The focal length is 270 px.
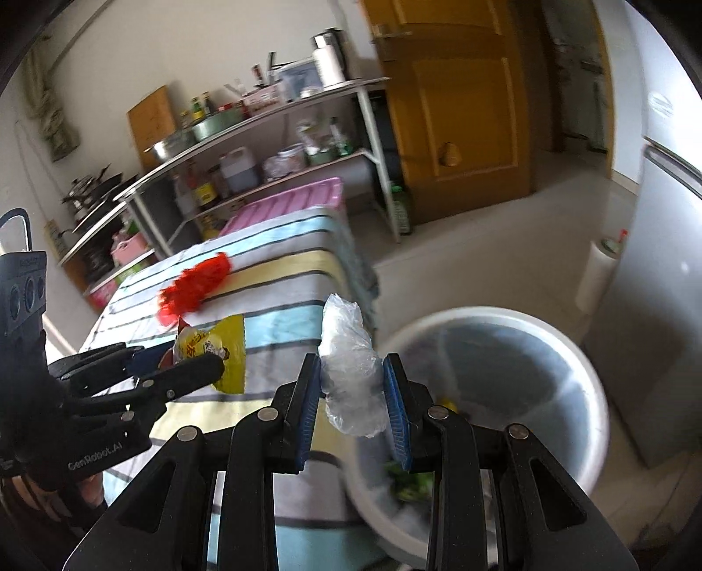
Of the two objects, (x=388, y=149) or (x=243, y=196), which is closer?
(x=388, y=149)

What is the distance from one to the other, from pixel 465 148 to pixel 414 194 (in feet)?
1.136

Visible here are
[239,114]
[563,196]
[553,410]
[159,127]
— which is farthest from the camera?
[563,196]

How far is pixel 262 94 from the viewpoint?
84.3cm

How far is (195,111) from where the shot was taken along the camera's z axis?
0.945 m

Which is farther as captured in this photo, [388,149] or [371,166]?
[371,166]

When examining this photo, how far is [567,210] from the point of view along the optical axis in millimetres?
1092

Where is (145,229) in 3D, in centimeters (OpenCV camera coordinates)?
(-87.7, -28.5, 89.1)

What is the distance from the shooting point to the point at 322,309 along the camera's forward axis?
0.271 metres

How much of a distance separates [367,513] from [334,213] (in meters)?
0.432

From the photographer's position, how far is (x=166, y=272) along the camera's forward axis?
0.465 m

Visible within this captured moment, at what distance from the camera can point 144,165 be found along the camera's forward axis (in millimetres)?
1045

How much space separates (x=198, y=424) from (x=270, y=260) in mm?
239

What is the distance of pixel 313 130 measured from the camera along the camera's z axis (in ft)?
3.391

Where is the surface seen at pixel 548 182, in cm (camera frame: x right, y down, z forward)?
(134.5, -76.2, 133.9)

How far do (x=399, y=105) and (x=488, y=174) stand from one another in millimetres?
577

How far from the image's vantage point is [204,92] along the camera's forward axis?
92.0 centimetres
